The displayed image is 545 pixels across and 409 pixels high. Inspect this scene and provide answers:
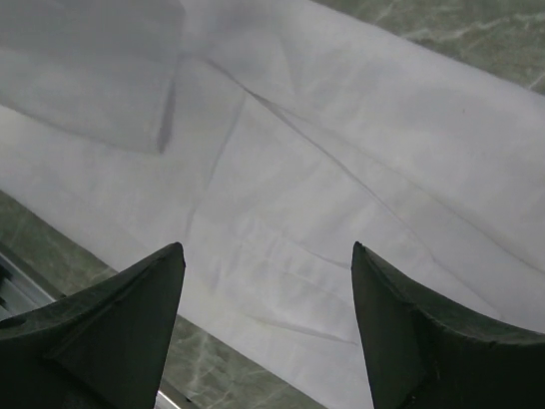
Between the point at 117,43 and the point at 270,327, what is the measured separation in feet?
0.92

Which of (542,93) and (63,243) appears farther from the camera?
(63,243)

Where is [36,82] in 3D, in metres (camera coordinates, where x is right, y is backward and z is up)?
(-0.229, -0.381, 0.119)

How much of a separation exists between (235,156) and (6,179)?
10.17 inches

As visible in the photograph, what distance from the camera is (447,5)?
269 mm

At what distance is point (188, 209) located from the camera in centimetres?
33.7

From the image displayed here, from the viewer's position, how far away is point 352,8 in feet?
0.95

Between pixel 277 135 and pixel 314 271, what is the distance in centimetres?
10.8

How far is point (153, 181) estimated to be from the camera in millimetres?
348

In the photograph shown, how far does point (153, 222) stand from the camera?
0.35 m

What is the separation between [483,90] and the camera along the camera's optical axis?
25.9 cm

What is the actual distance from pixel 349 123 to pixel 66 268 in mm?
302

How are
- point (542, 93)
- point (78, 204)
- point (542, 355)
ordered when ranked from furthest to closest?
point (78, 204) → point (542, 93) → point (542, 355)

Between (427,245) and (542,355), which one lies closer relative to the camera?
(542,355)

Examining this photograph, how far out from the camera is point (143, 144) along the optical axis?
350 mm

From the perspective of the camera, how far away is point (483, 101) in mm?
261

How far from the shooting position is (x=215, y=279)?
1.079 ft

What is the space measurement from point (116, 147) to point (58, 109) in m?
0.08

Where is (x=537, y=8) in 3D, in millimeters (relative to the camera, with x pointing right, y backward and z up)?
(174, -252, 128)

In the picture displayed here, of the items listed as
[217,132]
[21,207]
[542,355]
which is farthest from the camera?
[21,207]

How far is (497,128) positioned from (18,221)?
1.449 feet

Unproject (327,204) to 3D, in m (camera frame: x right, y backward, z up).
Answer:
(0.042, -0.294, 0.000)
